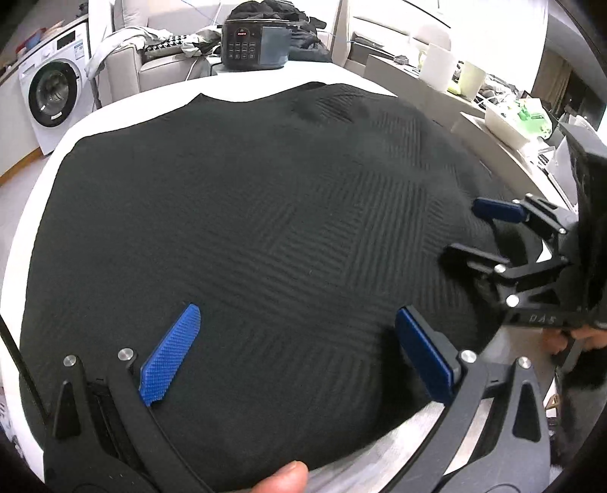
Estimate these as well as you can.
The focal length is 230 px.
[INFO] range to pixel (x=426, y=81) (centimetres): 48.3
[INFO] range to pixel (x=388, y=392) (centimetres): 10.4
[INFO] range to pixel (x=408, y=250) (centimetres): 16.6
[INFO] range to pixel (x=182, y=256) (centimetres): 14.1
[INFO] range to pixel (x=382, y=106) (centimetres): 29.4
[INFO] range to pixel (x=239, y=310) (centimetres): 12.6
